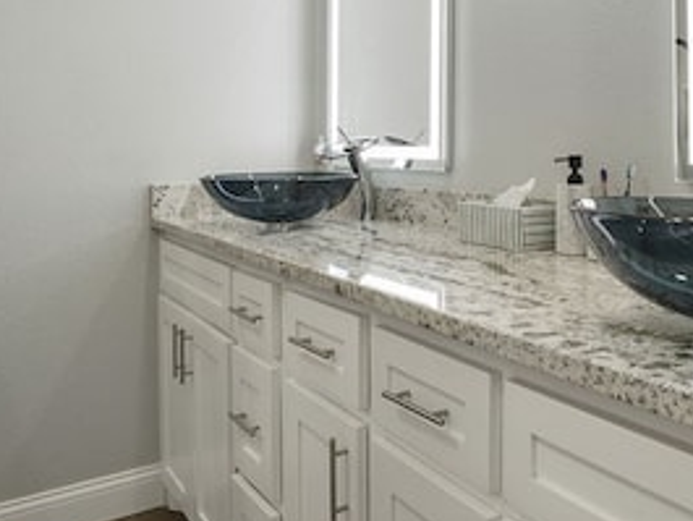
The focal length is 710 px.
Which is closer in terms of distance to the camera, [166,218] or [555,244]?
[555,244]

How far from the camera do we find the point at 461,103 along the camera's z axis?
187cm

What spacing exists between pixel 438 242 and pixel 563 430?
3.14 feet

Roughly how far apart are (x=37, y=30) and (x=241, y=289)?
3.65ft

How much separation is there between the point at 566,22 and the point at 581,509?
1.11 m

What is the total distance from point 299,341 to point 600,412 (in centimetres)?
75

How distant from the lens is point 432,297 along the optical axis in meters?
1.03

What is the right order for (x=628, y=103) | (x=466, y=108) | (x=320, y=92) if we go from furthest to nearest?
(x=320, y=92)
(x=466, y=108)
(x=628, y=103)

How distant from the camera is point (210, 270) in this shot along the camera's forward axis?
1916mm

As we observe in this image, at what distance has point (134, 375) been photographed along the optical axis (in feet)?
8.11

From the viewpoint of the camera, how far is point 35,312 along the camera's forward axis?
2330 mm

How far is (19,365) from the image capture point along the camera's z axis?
2.33 meters

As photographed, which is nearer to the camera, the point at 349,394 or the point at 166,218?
the point at 349,394

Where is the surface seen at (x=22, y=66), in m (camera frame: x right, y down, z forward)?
(-0.91, -0.57, 2.20)

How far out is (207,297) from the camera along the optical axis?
1.95 meters

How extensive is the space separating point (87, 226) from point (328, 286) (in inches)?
52.2

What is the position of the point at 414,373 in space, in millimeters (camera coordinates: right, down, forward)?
(105, 155, 1042)

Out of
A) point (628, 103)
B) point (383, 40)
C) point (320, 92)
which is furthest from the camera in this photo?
point (320, 92)

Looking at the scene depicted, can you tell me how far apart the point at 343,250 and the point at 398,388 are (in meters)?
0.53

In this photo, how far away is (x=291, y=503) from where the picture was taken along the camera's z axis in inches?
58.7

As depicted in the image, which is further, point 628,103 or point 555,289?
point 628,103

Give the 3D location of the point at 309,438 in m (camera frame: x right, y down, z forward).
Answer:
(-0.05, 0.31, 1.38)

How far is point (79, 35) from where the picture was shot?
88.6 inches
